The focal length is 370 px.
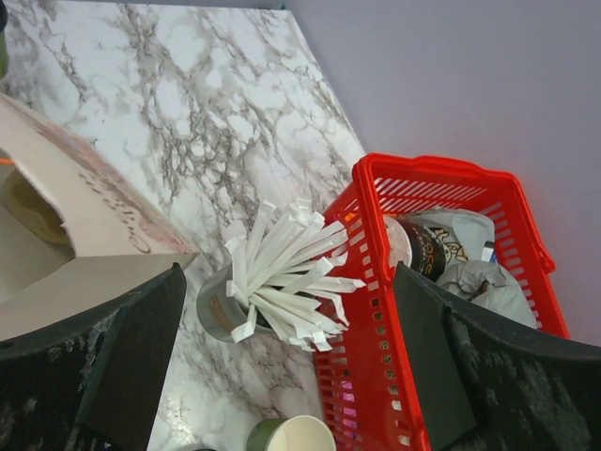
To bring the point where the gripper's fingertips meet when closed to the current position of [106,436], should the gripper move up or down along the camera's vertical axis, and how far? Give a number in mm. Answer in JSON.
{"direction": "down", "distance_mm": 31}

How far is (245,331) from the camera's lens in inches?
13.26

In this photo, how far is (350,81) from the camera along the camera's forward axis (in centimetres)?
77.1

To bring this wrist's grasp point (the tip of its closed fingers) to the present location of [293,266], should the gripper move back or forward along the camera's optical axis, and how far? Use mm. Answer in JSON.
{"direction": "forward", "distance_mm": 293}

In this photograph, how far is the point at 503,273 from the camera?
0.44 m

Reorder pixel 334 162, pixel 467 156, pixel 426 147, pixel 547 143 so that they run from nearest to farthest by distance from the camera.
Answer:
1. pixel 547 143
2. pixel 467 156
3. pixel 426 147
4. pixel 334 162

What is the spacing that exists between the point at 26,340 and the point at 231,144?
582 millimetres

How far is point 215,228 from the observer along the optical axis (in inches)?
22.37

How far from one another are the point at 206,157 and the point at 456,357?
22.36 inches

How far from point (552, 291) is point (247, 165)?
51.1 centimetres

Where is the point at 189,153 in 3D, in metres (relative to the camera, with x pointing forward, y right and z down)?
(0.589, -0.182, -0.118)

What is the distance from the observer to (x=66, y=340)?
0.08 m

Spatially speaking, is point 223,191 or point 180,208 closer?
point 180,208

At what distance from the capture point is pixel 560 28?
47.7 cm

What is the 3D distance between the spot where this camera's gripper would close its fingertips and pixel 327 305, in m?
0.28

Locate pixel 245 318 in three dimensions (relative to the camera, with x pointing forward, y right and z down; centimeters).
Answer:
(38.7, -6.0, 9.5)

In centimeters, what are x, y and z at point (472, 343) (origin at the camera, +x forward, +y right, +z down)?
(8.1, 3.7, 2.6)

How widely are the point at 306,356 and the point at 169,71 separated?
20.54 inches

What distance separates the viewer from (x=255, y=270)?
423 mm

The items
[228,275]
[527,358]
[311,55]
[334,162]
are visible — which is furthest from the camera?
[311,55]

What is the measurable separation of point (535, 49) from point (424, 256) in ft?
1.08

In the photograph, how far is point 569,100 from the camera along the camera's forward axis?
49.2 centimetres

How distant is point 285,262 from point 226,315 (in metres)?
0.09

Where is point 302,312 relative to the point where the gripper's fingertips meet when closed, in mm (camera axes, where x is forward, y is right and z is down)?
(237, 6, 69)

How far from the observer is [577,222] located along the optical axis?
527 mm

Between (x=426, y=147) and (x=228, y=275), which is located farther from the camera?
(x=426, y=147)

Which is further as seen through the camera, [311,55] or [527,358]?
[311,55]
